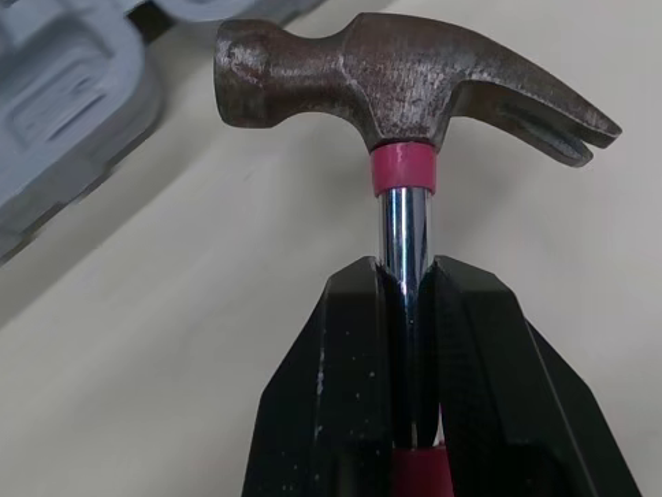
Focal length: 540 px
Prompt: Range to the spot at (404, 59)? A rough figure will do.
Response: 9 cm

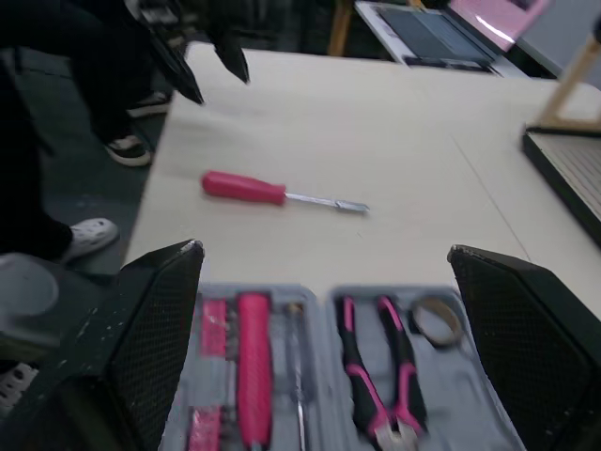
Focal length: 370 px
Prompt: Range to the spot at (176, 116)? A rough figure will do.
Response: 45 cm

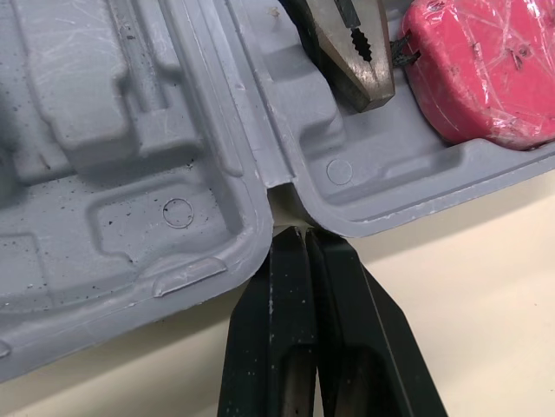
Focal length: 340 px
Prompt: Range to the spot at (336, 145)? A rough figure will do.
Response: 10 cm

